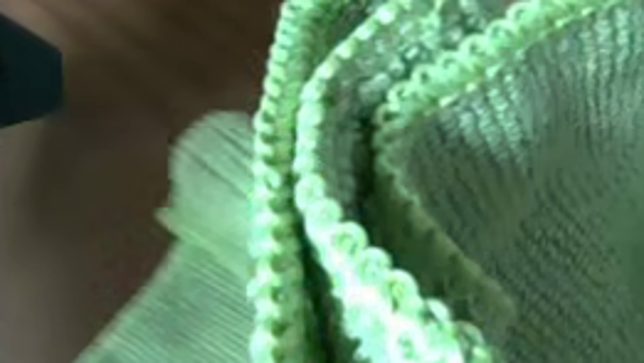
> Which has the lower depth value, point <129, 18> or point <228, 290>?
Going with point <228, 290>.
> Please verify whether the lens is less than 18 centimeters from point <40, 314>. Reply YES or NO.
NO
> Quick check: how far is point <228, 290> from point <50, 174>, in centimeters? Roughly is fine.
Roughly 8 centimeters.
